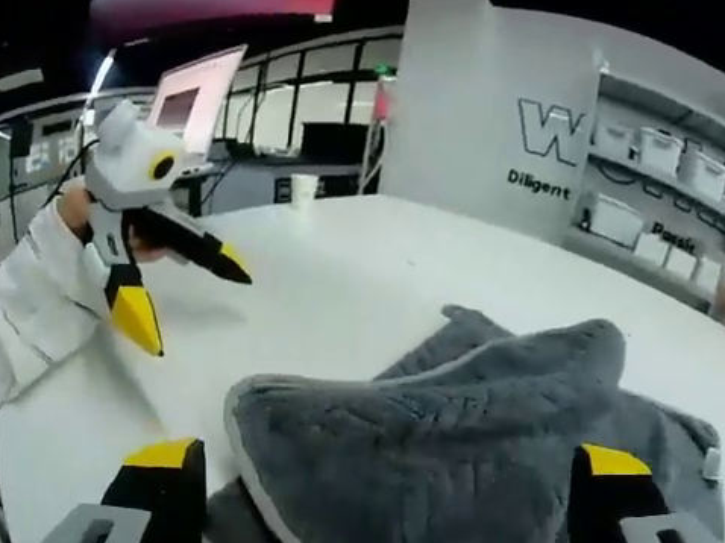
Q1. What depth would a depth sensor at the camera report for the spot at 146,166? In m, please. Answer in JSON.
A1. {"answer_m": 0.20}

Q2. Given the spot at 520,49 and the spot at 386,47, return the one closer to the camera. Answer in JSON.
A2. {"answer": "spot at 520,49"}

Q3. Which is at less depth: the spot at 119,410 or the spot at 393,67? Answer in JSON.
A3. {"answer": "spot at 119,410"}

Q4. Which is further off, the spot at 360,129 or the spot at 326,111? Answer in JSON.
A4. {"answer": "spot at 326,111"}

